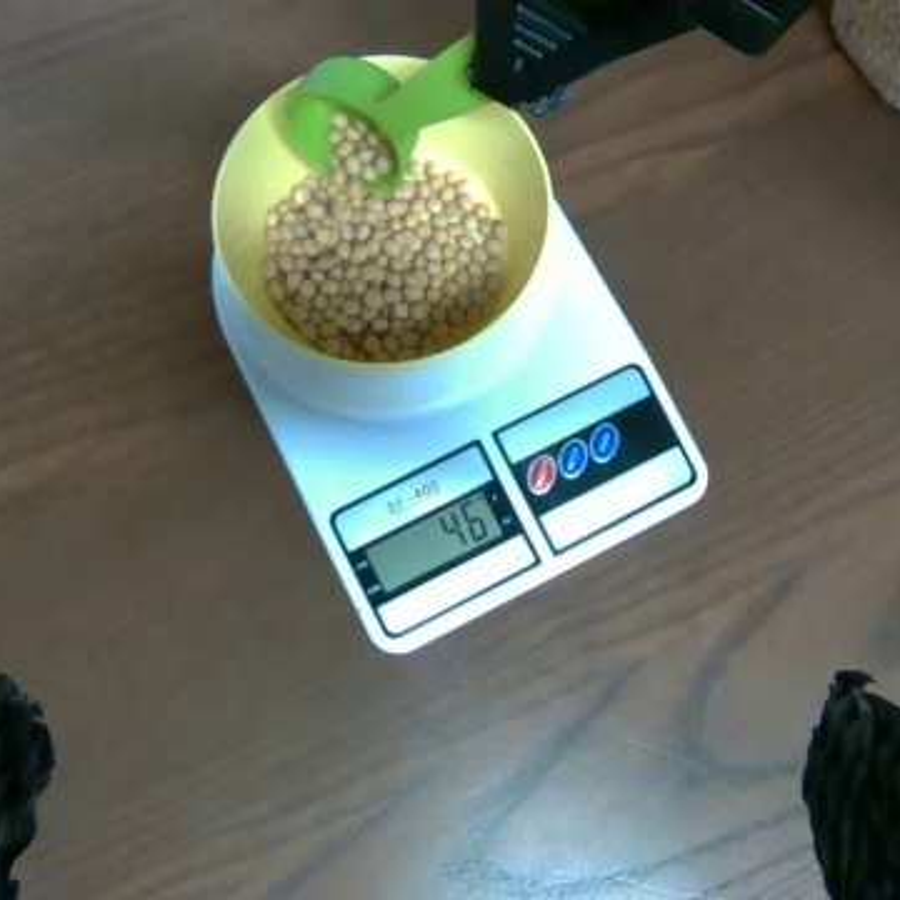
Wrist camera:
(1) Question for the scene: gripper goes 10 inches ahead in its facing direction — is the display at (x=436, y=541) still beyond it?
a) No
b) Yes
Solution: a
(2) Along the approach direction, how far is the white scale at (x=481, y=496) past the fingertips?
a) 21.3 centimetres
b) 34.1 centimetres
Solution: a
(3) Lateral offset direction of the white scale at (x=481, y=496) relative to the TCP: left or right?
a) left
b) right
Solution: b
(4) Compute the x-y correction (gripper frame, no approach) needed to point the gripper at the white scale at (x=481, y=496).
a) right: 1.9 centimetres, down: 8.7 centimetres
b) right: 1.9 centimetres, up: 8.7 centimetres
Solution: a
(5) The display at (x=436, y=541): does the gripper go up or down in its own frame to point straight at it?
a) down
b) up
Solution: a
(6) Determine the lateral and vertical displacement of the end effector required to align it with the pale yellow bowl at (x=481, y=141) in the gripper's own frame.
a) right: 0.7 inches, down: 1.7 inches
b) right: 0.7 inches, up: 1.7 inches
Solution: b
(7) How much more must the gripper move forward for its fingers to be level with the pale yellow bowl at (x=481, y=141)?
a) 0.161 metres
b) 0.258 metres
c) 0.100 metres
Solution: b
